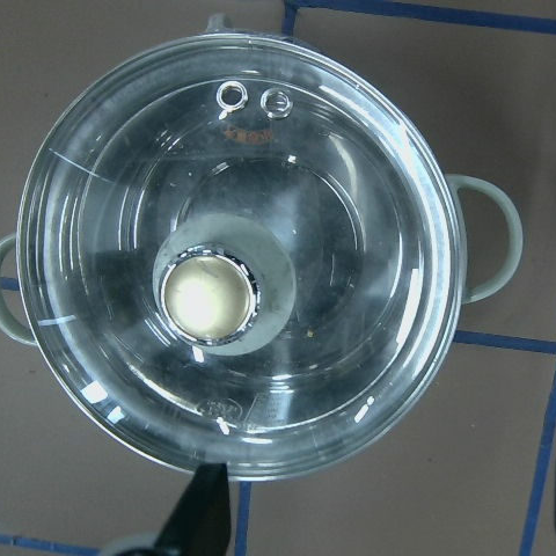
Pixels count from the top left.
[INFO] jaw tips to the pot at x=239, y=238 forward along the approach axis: 97 millimetres
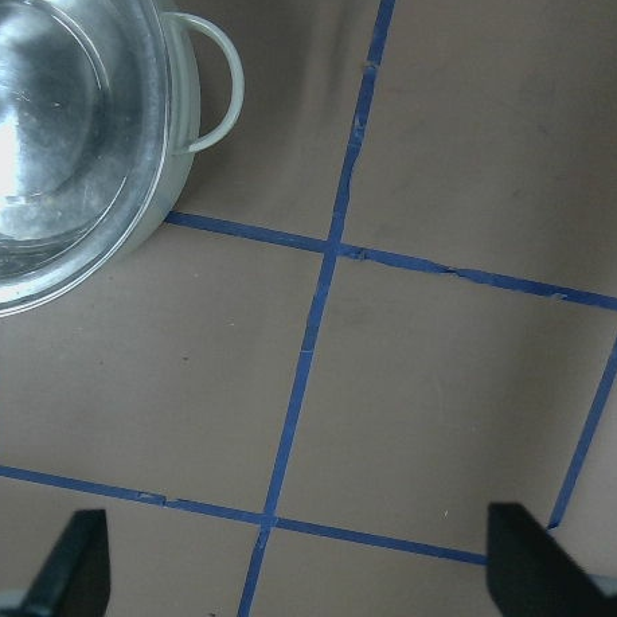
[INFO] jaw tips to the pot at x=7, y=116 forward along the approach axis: 251 millimetres
